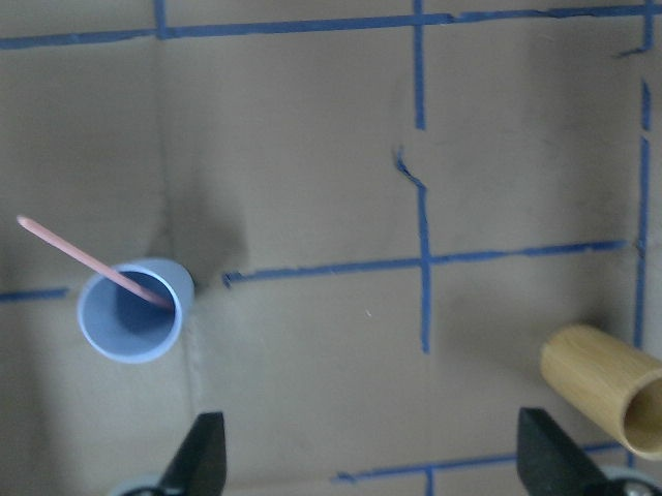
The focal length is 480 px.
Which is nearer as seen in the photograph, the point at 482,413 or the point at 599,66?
the point at 599,66

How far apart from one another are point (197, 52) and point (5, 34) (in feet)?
0.562

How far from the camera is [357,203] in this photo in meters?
0.478

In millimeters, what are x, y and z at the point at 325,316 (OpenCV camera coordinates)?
(-12, 74, 493)

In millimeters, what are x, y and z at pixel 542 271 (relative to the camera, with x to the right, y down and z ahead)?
(217, 28, 504)

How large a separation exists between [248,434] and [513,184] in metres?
0.380

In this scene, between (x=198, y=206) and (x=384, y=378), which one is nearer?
(x=198, y=206)

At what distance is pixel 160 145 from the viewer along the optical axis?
1.492ft

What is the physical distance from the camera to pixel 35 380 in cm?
48.0

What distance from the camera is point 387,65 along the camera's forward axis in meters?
0.460

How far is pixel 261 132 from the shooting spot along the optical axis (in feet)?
1.510

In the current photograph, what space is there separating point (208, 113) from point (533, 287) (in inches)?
14.76

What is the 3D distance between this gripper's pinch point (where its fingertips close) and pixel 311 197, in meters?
0.333

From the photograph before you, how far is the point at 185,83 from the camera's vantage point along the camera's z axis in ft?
1.470

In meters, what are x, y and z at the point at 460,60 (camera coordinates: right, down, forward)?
(0.120, -0.179, 0.465)

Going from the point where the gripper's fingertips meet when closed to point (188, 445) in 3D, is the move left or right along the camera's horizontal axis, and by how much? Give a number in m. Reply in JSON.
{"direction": "left", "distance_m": 0.049}

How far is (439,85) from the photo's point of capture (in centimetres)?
46.6

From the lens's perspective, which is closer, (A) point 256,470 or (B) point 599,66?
(B) point 599,66

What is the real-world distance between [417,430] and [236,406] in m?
0.197

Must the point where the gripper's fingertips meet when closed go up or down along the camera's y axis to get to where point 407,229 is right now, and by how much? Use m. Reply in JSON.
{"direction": "up", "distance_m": 0.075}

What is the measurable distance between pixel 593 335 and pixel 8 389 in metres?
0.594

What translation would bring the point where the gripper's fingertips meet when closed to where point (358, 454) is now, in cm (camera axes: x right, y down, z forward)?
(1.2, 16.8, 36.0)

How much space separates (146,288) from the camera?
432mm

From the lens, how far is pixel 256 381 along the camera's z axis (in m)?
0.498

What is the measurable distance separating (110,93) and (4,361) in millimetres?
286
